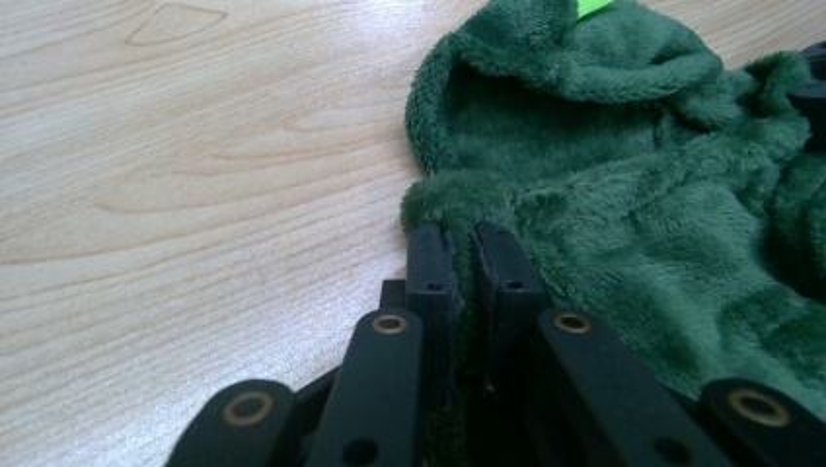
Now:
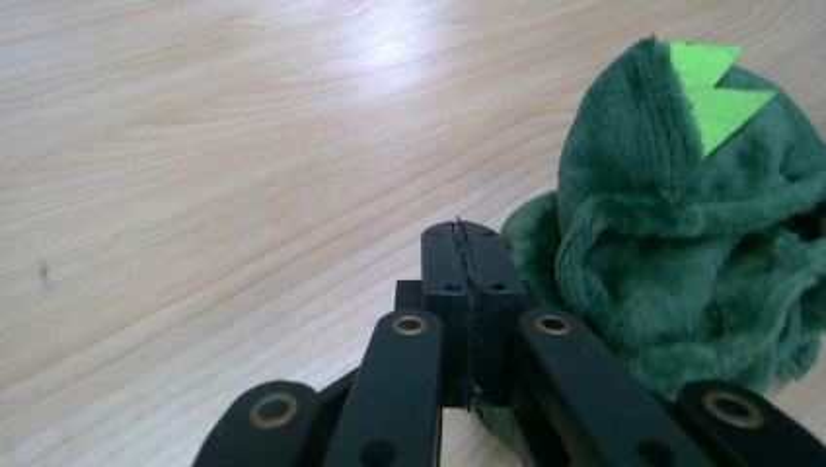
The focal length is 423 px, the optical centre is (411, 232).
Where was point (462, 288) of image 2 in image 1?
on the gripper
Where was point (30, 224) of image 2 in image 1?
out of view
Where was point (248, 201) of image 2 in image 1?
out of view
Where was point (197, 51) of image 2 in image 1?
[84, 66]
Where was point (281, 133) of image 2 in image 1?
[258, 282]
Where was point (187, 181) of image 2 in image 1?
[35, 437]
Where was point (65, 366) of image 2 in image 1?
out of view
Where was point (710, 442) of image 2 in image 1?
on the gripper
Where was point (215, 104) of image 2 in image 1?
[115, 204]
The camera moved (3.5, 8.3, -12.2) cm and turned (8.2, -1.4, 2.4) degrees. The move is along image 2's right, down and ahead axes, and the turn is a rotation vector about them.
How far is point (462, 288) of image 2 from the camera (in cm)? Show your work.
In image 1: it moves with the camera, so can't triangulate
Depth by eye ≈ 8.0 cm
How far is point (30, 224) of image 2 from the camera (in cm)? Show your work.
In image 1: out of view, so can't triangulate
Depth by eye ≈ 18.4 cm
